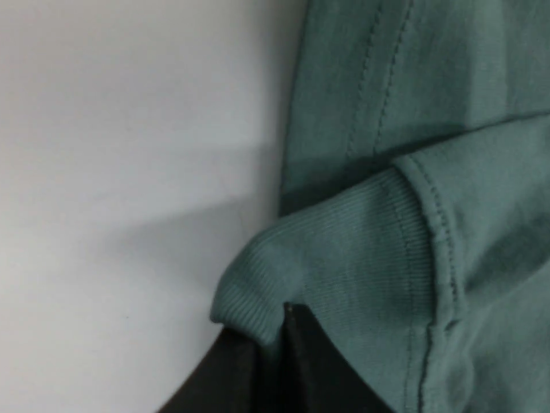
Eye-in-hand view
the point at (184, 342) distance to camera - 14 centimeters
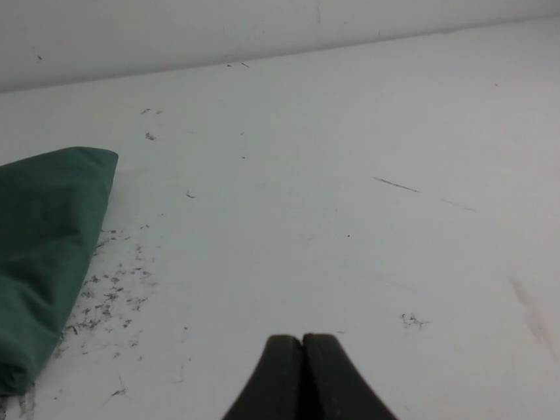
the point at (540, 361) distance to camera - 30 centimeters
